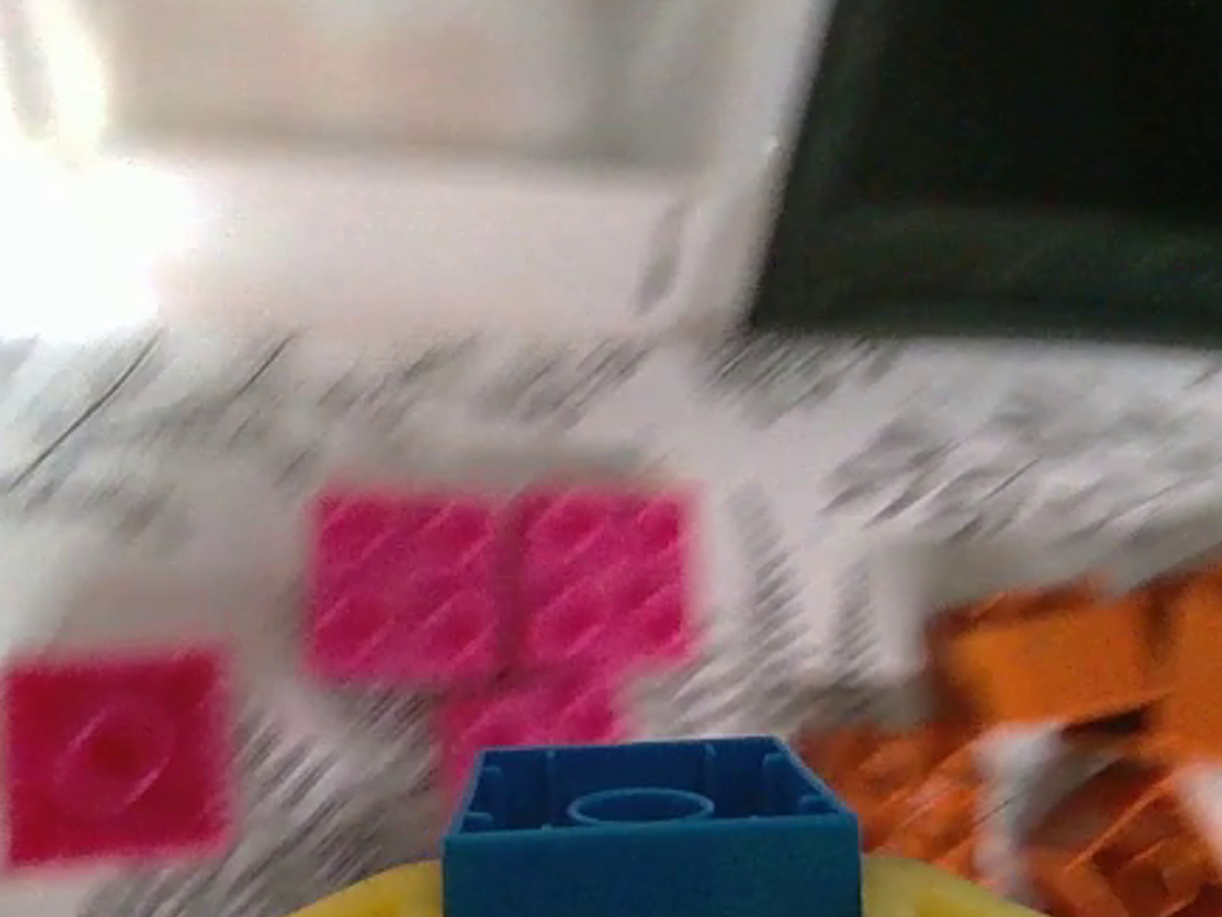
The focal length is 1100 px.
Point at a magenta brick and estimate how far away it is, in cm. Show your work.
Pixel: (410, 568)
Endpoints: (312, 586), (504, 592)
Apparent span = sqrt((504 - 312)^2 + (592 - 586)^2) = 192 px
Physical span: about 3.1 cm
Distance from the camera = focal length * physical span / apparent span = 1100 * 3.1 / 192 = 17.8 cm
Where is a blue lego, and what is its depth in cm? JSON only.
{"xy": [653, 912], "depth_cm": 7.7}
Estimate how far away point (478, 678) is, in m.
0.183
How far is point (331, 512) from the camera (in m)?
0.178
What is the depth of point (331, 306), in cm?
17.5
